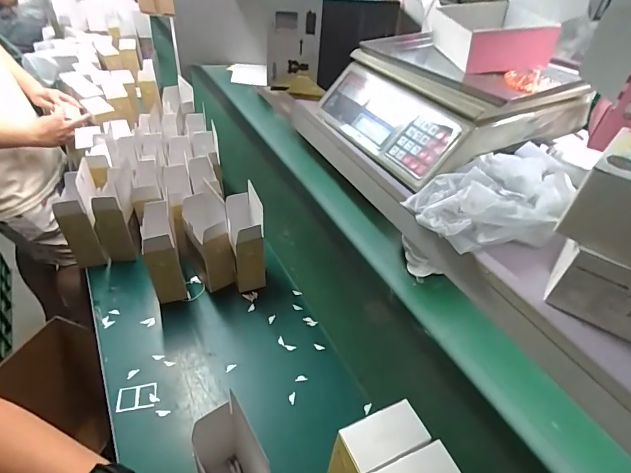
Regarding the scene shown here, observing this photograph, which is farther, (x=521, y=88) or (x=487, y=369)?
(x=487, y=369)

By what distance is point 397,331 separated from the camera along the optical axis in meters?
0.910

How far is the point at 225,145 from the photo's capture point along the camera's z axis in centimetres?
145.9

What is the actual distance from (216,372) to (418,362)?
426mm

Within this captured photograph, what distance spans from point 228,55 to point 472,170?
2.734ft

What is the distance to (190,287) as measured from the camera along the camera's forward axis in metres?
0.958

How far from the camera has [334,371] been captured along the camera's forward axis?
818 millimetres

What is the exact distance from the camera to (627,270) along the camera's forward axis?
1.098ft

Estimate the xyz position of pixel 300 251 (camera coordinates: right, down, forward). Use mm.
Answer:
(-40, 40, 1104)

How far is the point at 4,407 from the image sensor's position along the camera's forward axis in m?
0.353

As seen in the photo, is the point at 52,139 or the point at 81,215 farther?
the point at 52,139

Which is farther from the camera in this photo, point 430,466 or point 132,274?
point 132,274

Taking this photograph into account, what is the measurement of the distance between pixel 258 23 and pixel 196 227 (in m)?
0.431

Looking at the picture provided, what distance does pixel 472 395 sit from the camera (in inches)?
33.01

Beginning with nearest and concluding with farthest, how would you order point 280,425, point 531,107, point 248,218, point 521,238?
point 521,238, point 531,107, point 280,425, point 248,218

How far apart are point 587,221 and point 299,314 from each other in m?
0.666

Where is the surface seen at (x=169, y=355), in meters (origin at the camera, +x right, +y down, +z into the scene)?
(-0.297, 0.243, 0.814)

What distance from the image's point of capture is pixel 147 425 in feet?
2.367

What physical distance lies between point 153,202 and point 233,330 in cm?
33.1

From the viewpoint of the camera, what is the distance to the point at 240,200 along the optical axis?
0.900 meters

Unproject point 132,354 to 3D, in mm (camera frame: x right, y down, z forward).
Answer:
(-367, 237, 801)

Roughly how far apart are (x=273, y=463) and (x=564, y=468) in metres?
0.563

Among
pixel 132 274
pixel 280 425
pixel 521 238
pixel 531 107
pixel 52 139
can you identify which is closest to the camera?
pixel 521 238
